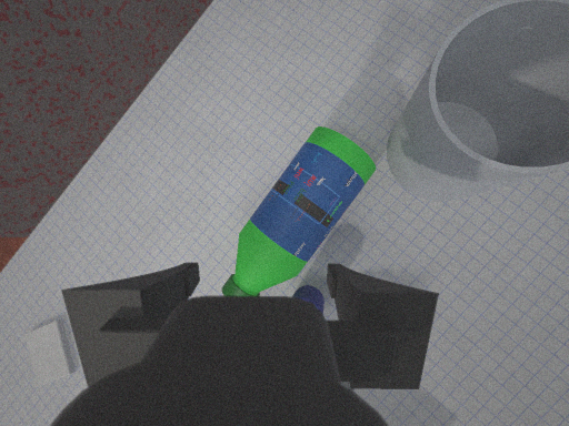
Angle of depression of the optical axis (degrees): 79
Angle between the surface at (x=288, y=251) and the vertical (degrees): 60
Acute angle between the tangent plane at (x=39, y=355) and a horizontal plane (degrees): 0
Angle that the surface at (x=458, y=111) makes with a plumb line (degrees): 90
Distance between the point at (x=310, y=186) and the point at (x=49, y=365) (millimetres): 332
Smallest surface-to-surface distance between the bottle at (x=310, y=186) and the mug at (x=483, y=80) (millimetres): 19
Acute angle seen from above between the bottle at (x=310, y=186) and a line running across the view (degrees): 53
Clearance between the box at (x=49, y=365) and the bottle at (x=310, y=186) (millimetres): 202
